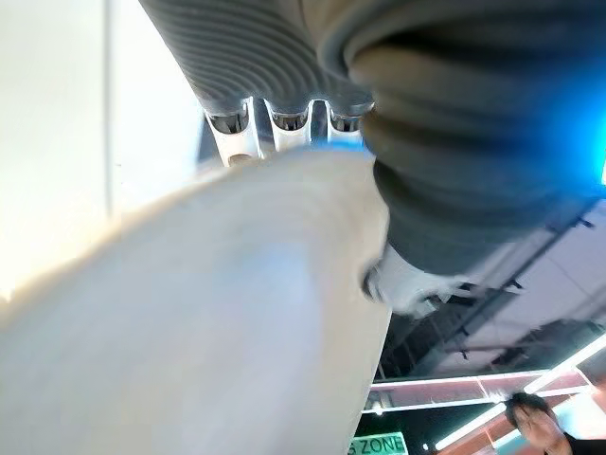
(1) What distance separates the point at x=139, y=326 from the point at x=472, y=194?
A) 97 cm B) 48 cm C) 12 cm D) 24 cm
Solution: C
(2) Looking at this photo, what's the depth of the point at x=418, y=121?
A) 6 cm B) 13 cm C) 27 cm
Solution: A
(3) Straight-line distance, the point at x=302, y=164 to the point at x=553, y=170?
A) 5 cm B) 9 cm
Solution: B
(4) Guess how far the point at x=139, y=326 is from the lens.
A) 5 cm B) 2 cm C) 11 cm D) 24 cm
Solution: C
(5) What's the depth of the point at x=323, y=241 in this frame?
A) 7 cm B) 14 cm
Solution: B
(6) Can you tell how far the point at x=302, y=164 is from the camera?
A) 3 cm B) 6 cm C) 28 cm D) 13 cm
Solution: D
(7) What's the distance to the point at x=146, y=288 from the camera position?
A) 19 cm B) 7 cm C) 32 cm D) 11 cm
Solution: D
